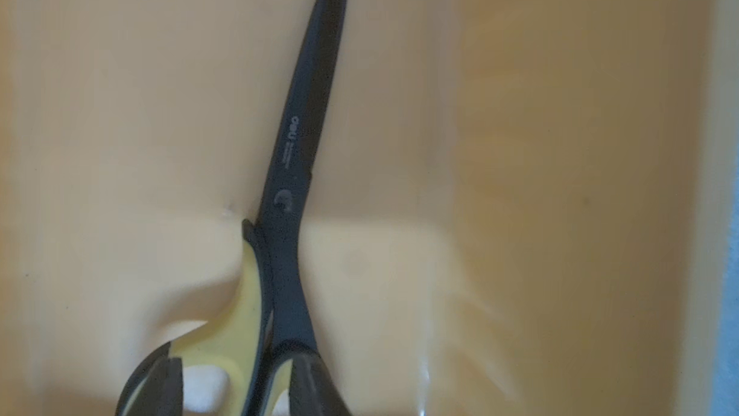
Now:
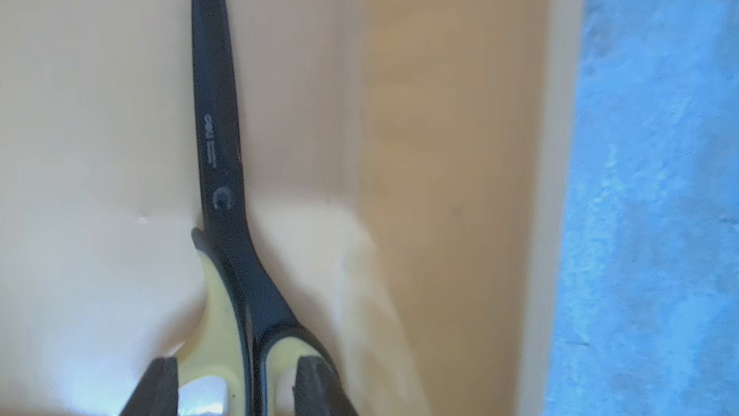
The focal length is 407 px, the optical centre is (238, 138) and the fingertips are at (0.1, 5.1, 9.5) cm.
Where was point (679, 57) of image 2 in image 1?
out of view
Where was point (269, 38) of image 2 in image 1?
[358, 37]
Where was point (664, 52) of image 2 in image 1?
out of view
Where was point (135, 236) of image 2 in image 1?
[208, 232]
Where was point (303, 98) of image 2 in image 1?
[388, 96]
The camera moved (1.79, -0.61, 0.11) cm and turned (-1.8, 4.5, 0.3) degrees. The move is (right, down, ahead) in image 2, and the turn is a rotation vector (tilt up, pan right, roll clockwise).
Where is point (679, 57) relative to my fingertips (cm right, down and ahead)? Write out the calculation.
Same point in image 1: out of view, so can't triangulate
Depth by eye ~ 13.1 cm
Right of the camera ~ 14.3 cm
Down from the camera ~ -2.5 cm
Offset = (right, down, depth) - fingertips = (14.3, -2.5, 13.1) - (0.1, 5.1, 9.5) = (14.2, -7.6, 3.6) cm
Is that point where the fingertips would close? no
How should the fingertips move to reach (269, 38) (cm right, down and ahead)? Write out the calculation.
Same point in image 1: (358, 37)
Lens distortion: small
Corrected for the turn = (358, 37) rotated by (1.8, -4.5, -0.3) degrees = (324, 25)
Disparity in x = 324 - 269 = 55 px
Pixels from centre = 324 - 238 = 86 px
Depth = (focal length * move right - pixels from centre * move ahead) / disparity = (407 * 1.79 - 86 * 0.11) / 55 = (728.53 - 9.46) / 55 = 719.07 / 55 = 13.1 cm
Right of the camera ~ 1.0 cm
Down from the camera ~ -3.0 cm
Offset = (right, down, depth) - fingertips = (1.0, -3.0, 13.1) - (0.1, 5.1, 9.5) = (0.9, -8.1, 3.6) cm
Is that point where the fingertips would close? no
